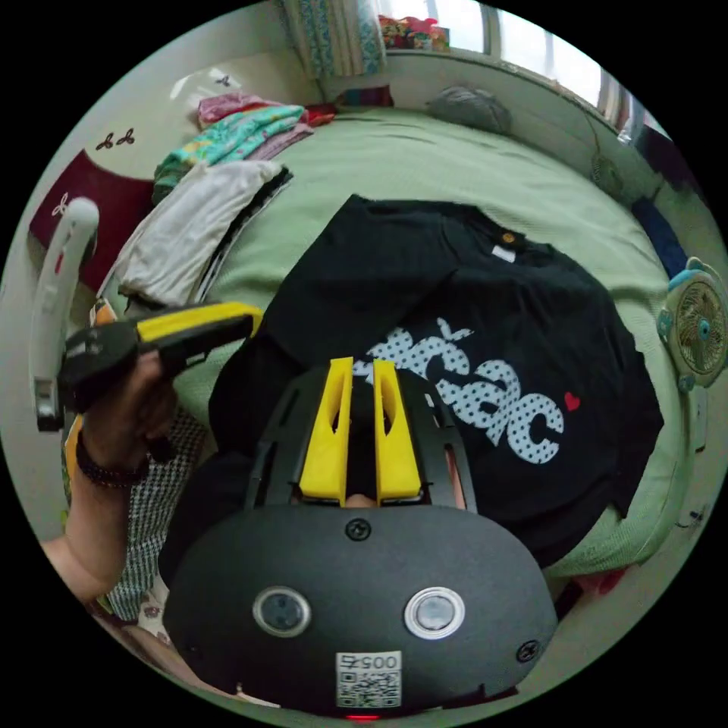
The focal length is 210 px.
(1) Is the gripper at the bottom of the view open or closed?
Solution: Slightly open
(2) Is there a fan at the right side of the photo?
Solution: Yes, there is a small fan on the right.
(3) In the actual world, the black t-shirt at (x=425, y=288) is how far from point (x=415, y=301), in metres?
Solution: 0.019 m.
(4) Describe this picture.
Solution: A black shirt with patterned lettering lies on a bed with a light green cover, with gripper jaws in front of it and other folded fabrics nearby.
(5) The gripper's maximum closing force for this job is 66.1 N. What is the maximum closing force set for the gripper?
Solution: 66.1 N
